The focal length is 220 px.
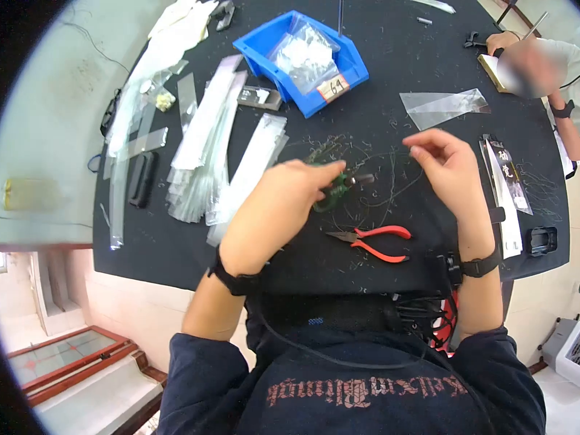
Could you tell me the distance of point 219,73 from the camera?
1.166ft

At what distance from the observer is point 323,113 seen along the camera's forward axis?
0.314 meters

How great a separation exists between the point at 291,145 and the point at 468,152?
242 mm

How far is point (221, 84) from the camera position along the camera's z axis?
0.344 metres

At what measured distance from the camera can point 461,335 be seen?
237 millimetres

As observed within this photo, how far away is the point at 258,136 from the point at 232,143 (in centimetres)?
4.5

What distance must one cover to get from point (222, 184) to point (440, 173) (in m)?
0.297

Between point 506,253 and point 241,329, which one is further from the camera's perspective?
point 241,329

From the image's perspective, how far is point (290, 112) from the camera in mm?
323

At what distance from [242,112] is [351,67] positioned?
18.6 cm

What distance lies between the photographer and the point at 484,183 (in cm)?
25.5

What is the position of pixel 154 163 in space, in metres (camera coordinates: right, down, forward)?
(-0.261, -0.104, 0.359)

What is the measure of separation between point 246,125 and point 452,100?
1.177 feet

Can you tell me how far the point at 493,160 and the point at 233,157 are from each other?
0.425m

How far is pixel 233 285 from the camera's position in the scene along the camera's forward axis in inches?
8.77

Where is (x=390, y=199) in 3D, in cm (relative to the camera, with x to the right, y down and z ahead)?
(13.8, -2.6, 28.5)

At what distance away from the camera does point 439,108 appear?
0.914 feet

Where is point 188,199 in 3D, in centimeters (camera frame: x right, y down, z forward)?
(-15.8, -2.9, 32.2)

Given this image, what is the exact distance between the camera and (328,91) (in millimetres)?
276
